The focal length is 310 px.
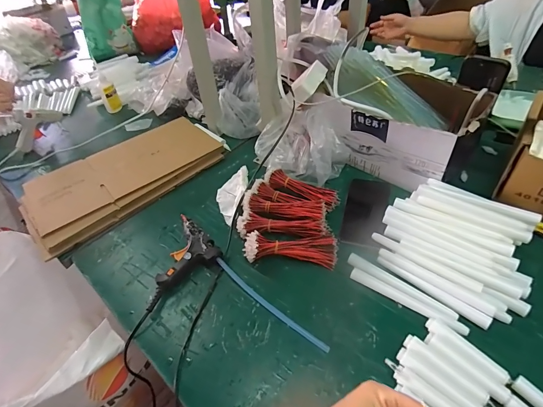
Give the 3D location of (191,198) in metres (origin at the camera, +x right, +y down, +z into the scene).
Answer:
(-0.164, -0.012, 0.628)

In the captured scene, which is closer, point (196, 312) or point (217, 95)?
point (196, 312)

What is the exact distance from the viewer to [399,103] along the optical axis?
0.646 meters

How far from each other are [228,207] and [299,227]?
15.1 centimetres

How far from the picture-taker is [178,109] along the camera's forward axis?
845mm

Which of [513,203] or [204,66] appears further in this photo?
[204,66]

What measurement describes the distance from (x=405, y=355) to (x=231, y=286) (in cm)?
24.4

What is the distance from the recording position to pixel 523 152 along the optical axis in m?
0.487

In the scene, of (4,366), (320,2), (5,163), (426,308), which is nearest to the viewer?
(426,308)

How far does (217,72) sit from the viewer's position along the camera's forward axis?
823 millimetres

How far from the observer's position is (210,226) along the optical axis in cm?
56.1

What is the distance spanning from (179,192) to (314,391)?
1.430 ft

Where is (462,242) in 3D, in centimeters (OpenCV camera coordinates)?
(27.8, 5.6, 47.3)

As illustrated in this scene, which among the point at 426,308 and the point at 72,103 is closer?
the point at 426,308

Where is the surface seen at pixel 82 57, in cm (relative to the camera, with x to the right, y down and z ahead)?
(-84.3, -65.2, 133.3)

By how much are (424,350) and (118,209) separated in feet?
1.822

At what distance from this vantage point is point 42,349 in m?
0.611

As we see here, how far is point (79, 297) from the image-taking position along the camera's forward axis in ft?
2.308

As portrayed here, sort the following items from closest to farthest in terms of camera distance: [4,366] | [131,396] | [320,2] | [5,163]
[4,366] < [131,396] < [5,163] < [320,2]

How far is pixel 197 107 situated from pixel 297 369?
727 mm

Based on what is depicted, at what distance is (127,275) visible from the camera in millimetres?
507

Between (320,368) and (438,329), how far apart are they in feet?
0.501

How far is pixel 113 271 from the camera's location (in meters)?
0.517
